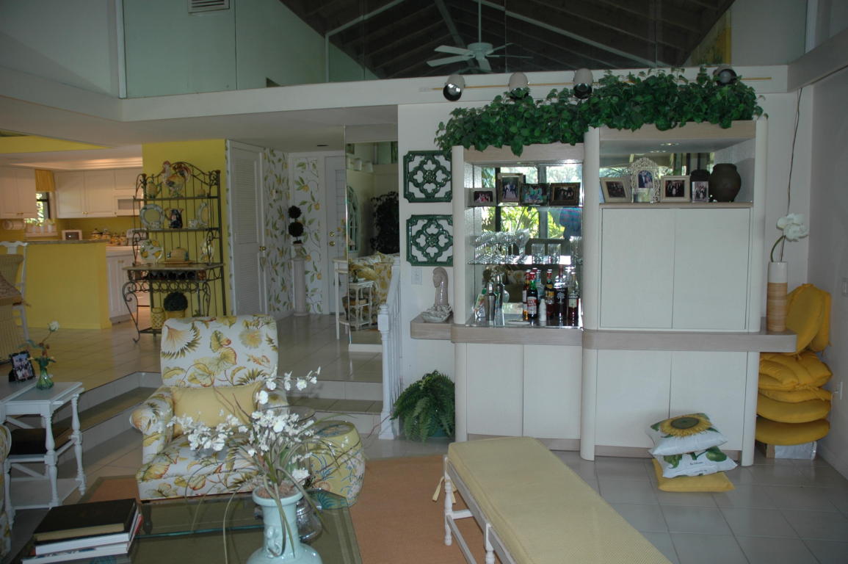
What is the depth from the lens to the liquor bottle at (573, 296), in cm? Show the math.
Opposite edges: (573, 272), (572, 326)
Physical size parallel to the image plane ~ 35.7 cm
Apparent size = sqrt((573 - 572)**2 + (326 - 272)**2) = 54 px
Focal length ~ 640 px
Depth = focal length * physical size / apparent size = 640 * 35.7 / 54 = 423.1 cm
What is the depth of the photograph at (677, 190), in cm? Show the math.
Opposite edges: (660, 188), (689, 188)
Physical size parallel to the image plane ~ 18.2 cm
Apparent size = 689 - 660 = 29 px
Depth = focal length * physical size / apparent size = 640 * 18.2 / 29 = 401.7 cm
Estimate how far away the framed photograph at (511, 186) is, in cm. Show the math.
Opposite edges: (510, 173), (510, 204)
Physical size parallel to the image plane ~ 21.2 cm
Apparent size = 204 - 173 = 31 px
Depth = focal length * physical size / apparent size = 640 * 21.2 / 31 = 437.7 cm
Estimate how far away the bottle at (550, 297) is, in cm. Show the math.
Opposite edges: (549, 269), (549, 325)
Physical size parallel to the image plane ~ 38.4 cm
Apparent size = 325 - 269 = 56 px
Depth = focal length * physical size / apparent size = 640 * 38.4 / 56 = 438.9 cm
